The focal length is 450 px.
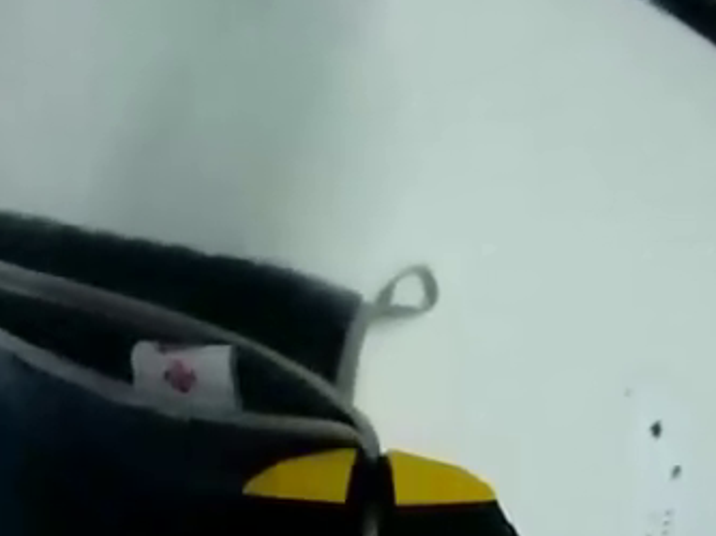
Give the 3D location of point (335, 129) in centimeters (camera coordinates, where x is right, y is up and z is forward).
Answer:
(-1.2, 7.3, 23.2)

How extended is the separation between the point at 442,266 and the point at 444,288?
1.1 cm

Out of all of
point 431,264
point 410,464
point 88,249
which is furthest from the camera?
point 431,264

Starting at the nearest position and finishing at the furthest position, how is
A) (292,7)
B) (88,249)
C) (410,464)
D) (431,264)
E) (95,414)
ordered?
1. (410,464)
2. (95,414)
3. (88,249)
4. (431,264)
5. (292,7)

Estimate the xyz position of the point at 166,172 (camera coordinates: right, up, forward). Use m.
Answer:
(-0.093, 0.046, 0.205)

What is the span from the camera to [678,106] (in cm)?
32.8

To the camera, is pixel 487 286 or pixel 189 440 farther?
pixel 487 286

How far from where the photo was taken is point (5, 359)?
13.8cm

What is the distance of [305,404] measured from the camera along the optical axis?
151mm

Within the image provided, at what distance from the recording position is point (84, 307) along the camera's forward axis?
0.154 metres

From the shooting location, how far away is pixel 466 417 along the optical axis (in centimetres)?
19.4

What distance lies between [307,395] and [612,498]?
0.573 ft

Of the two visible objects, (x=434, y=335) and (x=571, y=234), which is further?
(x=571, y=234)

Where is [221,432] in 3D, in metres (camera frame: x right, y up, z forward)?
(-0.044, -0.054, 0.138)

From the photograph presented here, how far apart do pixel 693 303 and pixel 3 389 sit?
384 millimetres

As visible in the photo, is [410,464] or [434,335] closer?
[410,464]

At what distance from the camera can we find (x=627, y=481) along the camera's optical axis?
19.6 cm

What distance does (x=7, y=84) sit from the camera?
0.202 m

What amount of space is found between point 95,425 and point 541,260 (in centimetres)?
22.2

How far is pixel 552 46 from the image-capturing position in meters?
0.307

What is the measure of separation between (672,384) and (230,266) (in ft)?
0.841

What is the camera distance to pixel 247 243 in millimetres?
201

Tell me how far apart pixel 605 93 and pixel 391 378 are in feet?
0.912
